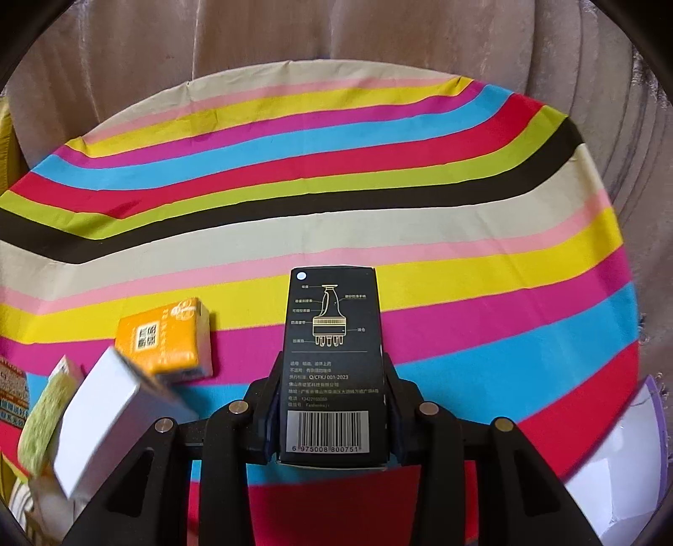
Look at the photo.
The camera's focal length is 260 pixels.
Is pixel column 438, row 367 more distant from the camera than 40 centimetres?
no
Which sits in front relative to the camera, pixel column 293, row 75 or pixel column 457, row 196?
pixel column 457, row 196
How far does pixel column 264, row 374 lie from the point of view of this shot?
15.2 centimetres
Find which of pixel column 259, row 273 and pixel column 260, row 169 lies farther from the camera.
pixel column 260, row 169
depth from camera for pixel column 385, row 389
8.4 centimetres
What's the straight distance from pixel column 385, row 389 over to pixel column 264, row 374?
9.3 centimetres
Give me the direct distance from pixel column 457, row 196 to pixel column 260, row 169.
26.7 centimetres
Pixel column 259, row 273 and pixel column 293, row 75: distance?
38.6 centimetres
